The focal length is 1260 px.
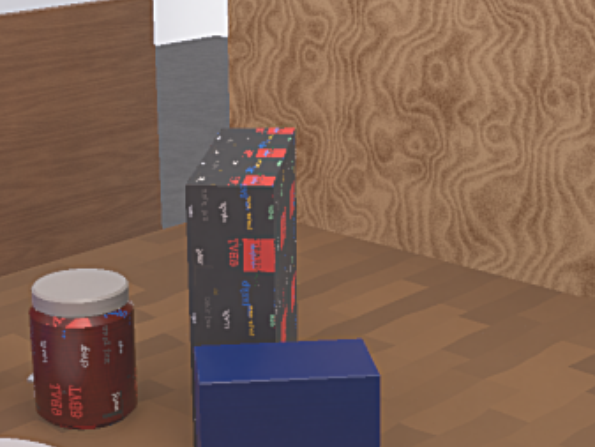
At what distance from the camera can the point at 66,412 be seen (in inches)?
36.54

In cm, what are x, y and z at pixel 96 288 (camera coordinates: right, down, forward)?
(-15.0, 4.9, 92.8)

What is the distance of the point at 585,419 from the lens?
0.965m

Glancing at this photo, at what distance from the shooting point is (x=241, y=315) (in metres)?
0.868

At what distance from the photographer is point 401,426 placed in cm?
95.0

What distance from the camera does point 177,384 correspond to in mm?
1019

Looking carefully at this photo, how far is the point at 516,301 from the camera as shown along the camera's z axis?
1.204m

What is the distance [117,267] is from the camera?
129.8cm

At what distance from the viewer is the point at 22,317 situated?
1162mm
